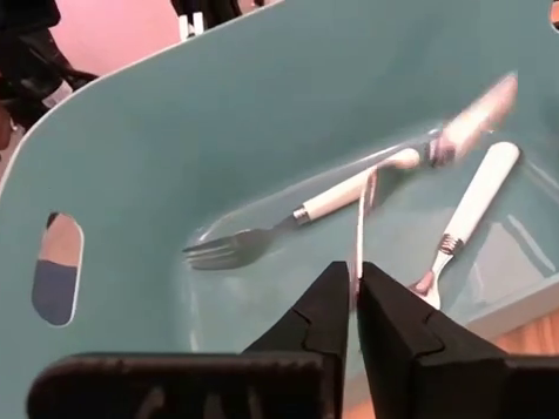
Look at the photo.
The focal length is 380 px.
To point right at the teal bin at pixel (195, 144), I need to shift 3 inches left and 1 inch up.
Along the gripper's pointing direction, the teal bin lies ahead of the fingertips by 5 inches.
